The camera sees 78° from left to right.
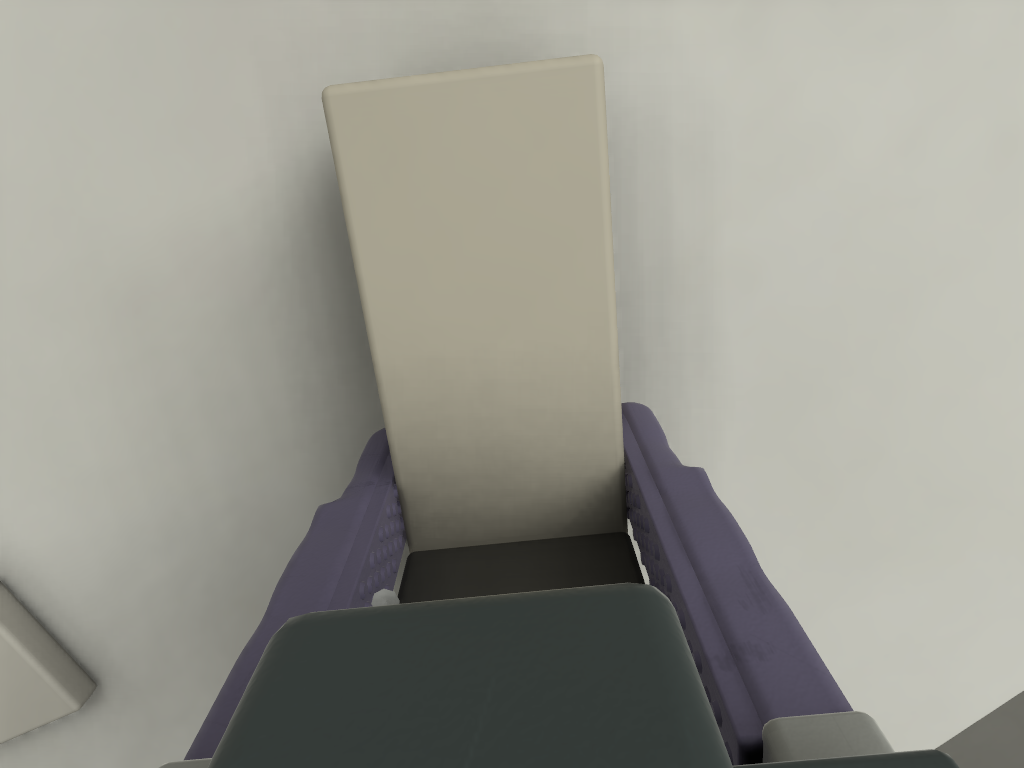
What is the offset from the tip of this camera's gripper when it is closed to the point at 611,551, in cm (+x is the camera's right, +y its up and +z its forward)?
(2.1, -1.9, -3.6)

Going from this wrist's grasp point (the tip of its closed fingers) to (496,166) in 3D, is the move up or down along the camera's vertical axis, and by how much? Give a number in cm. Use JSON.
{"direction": "up", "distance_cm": 5.5}

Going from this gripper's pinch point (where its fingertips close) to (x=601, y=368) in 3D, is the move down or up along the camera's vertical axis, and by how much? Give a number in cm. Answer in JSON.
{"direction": "up", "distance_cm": 1.9}

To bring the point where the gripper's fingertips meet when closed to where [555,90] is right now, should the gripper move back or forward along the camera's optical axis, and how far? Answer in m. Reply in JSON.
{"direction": "back", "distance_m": 0.058}

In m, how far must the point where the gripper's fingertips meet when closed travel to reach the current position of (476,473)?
0.034

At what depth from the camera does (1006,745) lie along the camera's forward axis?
129.9 centimetres

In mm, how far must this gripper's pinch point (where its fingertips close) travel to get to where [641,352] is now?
51

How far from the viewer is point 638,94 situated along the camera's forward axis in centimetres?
16.5

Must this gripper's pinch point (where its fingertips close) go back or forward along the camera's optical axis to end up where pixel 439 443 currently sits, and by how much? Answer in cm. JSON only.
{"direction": "back", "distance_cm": 3.5}

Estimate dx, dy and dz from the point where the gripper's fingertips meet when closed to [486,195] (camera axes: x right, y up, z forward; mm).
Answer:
(-5, 50, -52)

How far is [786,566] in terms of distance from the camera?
21.6cm

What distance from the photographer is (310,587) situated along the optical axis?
0.340 ft

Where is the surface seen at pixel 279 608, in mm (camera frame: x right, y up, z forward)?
(-37, -36, 100)

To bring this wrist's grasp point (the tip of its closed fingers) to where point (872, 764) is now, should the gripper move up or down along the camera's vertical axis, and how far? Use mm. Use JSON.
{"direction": "down", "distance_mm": 18}

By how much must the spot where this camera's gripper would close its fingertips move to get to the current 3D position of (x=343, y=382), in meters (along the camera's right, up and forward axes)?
(-0.051, 0.016, 0.024)

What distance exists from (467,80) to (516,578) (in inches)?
3.70

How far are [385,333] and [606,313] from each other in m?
0.044

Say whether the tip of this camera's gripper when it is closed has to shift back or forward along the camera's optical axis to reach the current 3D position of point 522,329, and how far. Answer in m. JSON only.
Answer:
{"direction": "back", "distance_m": 0.044}

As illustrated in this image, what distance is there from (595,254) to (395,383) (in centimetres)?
4.7

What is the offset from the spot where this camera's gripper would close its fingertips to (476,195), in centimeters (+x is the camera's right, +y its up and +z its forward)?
(-0.7, 5.0, -5.2)
